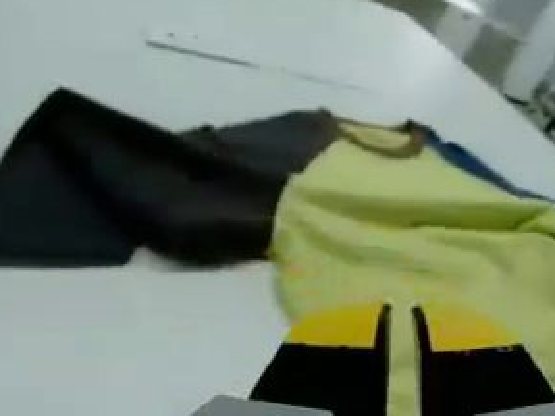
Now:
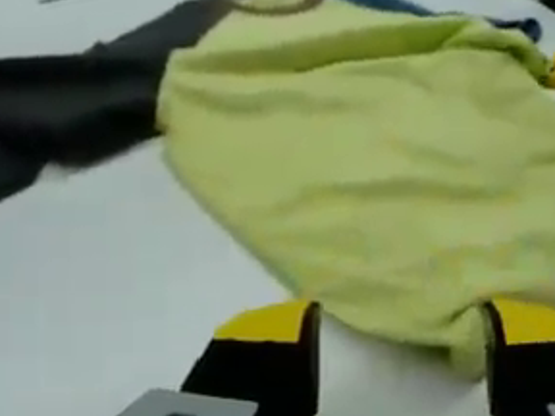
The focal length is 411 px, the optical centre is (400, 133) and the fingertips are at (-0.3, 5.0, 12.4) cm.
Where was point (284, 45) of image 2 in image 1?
[388, 197]
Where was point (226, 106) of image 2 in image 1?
[332, 249]
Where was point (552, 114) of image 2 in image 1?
out of view
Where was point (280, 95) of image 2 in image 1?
[381, 250]
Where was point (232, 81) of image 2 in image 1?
[340, 224]
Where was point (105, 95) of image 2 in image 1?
[219, 200]
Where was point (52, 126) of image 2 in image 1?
[161, 214]
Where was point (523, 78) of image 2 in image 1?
out of view
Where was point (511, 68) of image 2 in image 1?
out of view
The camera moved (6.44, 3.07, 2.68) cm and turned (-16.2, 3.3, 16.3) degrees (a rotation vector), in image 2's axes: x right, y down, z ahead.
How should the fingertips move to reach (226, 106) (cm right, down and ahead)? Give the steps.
Match in image 1: (332, 249)
Lens distortion: too large to triangulate
Depth ~ 24.3 cm
Right of the camera ~ -11.0 cm
Down from the camera ~ -1.7 cm
Offset = (right, down, depth) - fingertips = (-11.0, -1.7, 24.3) - (-0.3, 5.0, 12.4) = (-10.7, -6.7, 11.9) cm
If I closed now, would that point be between the fingertips? no
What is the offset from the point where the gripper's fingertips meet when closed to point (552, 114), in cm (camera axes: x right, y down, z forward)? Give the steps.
Match in image 1: out of view, so can't triangulate
Depth ~ 30.3 cm
Right of the camera ~ 11.7 cm
Down from the camera ~ -1.4 cm
Offset = (right, down, depth) - fingertips = (11.7, -1.4, 30.3) - (-0.3, 5.0, 12.4) = (12.0, -6.4, 17.9) cm
If I closed now, would that point be between the fingertips? no
